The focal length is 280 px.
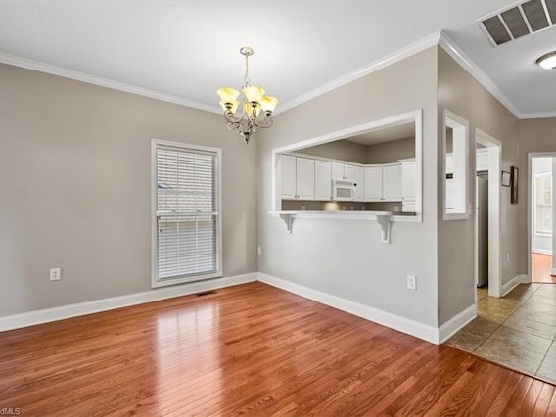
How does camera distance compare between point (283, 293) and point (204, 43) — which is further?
point (283, 293)

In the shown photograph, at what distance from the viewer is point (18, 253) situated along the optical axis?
320 cm

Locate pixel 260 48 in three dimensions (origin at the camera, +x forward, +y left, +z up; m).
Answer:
(2.91, 0.17, 1.63)

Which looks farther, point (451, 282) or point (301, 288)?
point (301, 288)

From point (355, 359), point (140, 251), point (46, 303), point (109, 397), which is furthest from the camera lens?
point (140, 251)

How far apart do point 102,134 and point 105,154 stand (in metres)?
0.24

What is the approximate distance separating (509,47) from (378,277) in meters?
2.68

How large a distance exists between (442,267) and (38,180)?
14.5 feet

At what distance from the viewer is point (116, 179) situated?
3.77 m

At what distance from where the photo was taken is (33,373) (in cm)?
232

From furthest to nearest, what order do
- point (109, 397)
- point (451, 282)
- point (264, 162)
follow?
point (264, 162) → point (451, 282) → point (109, 397)

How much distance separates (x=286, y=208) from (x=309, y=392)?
3482 mm

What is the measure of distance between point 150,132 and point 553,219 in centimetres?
738

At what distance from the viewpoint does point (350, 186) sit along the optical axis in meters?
5.98

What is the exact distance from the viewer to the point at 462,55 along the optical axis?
2.85 meters

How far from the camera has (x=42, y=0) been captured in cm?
233

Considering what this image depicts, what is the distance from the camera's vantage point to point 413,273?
9.15 feet

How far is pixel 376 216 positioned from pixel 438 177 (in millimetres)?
721

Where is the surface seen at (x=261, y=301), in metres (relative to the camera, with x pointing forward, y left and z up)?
(3.92, 0.21, -1.28)

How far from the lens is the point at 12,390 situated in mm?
2110

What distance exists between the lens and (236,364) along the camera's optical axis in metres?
2.35

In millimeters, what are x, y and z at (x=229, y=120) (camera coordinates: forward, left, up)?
(2828, 473, 864)

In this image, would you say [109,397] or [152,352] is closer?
[109,397]
